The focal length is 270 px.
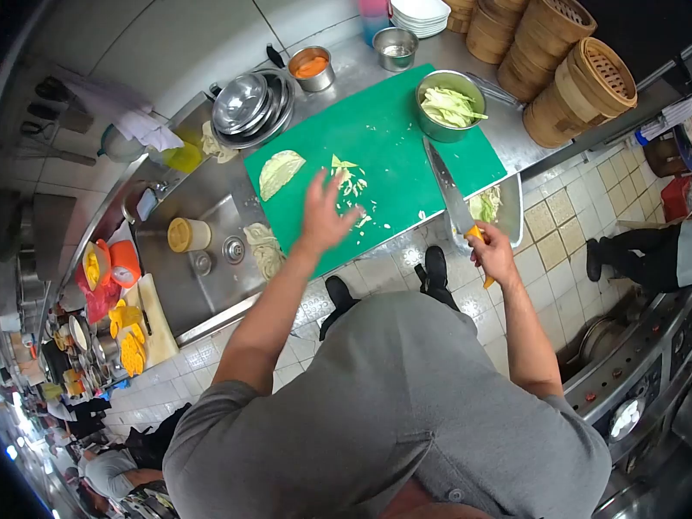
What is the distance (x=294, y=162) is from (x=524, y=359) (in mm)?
642

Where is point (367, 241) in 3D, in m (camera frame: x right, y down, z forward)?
(0.048, -0.041, 0.612)

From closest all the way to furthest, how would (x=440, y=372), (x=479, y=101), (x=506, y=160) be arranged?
1. (x=440, y=372)
2. (x=479, y=101)
3. (x=506, y=160)

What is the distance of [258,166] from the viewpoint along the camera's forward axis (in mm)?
655

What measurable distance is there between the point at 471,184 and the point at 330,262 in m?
0.386

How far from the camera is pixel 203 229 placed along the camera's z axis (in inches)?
40.32

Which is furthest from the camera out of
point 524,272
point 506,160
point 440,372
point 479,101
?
point 524,272

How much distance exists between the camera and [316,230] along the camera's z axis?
20.04 inches

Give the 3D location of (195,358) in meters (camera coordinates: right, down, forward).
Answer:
(-1.205, 0.785, 1.767)

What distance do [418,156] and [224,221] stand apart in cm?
88.1

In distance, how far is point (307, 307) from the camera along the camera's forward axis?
1.584m

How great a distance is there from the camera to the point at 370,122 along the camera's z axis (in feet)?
1.958

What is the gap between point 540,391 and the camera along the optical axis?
333 millimetres

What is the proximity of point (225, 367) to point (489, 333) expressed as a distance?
1513 mm

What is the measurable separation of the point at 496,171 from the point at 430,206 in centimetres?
19.7

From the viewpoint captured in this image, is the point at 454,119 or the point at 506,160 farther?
the point at 506,160

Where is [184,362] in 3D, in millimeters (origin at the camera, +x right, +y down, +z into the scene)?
(-1376, 874, 1821)

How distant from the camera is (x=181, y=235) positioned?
0.921 m

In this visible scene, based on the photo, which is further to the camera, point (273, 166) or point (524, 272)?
point (524, 272)

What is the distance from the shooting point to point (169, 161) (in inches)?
24.97

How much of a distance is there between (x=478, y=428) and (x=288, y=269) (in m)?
0.402

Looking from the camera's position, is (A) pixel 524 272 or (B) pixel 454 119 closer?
(B) pixel 454 119

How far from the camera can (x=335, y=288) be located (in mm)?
1519
